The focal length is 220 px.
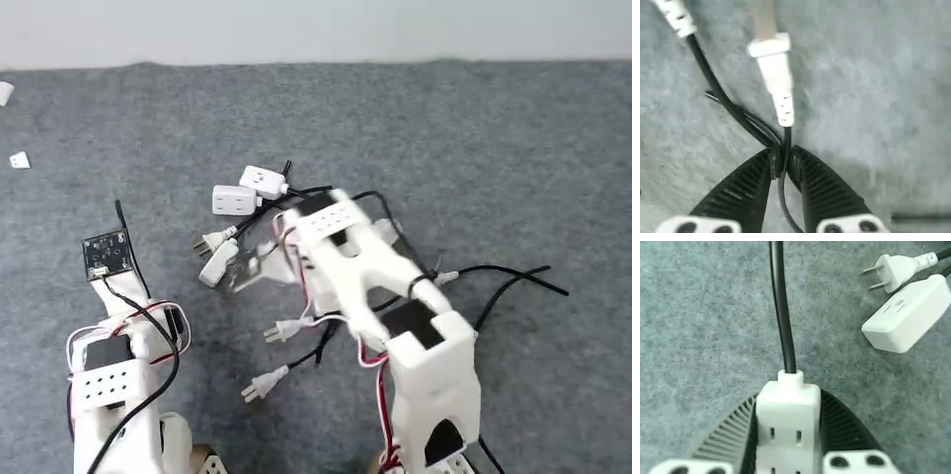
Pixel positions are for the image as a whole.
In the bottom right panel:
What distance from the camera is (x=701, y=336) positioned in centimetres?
11.8

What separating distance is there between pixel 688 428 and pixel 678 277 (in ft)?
0.264

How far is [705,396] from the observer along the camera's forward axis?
0.404 ft

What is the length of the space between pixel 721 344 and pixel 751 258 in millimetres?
48

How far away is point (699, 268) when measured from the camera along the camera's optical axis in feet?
0.375

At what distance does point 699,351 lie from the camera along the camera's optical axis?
4.68 inches

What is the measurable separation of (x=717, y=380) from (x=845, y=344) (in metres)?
0.075

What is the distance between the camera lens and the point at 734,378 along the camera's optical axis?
0.122 metres

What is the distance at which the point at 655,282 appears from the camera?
114mm

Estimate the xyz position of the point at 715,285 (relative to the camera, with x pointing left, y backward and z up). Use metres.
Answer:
(0.040, -0.116, 0.037)

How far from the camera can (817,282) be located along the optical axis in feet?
0.398

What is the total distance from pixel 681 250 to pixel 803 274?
6.4 centimetres

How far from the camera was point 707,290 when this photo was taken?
116 millimetres

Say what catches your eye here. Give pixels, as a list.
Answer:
- white held socket (788,421)

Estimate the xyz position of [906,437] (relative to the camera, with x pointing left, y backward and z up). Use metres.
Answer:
(-0.072, -0.139, -0.052)
